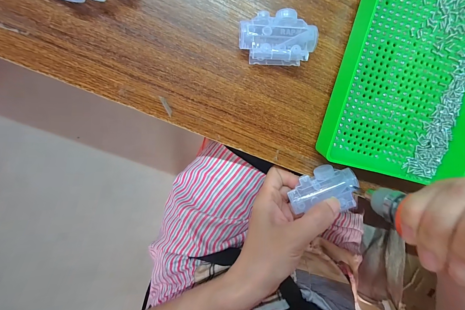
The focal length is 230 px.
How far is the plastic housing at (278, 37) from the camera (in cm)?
20.5
